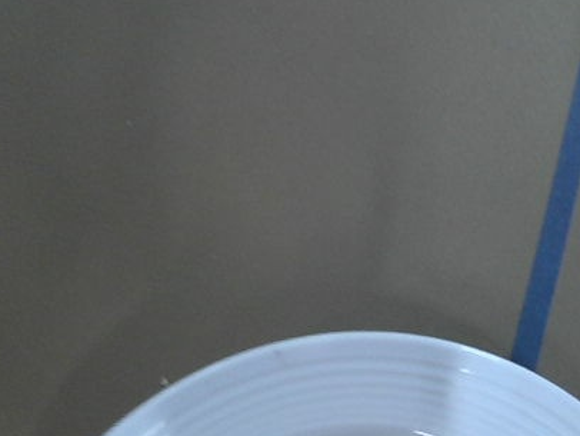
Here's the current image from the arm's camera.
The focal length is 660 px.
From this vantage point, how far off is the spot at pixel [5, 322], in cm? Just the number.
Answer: 23.4
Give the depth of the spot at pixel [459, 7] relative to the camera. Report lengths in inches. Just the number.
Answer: 10.0
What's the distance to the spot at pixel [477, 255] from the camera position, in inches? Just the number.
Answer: 9.3
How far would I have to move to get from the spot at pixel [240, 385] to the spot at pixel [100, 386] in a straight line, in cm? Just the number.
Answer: 6.2
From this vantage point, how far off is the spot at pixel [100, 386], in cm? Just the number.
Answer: 22.8
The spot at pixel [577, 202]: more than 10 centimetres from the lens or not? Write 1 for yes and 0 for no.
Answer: 1
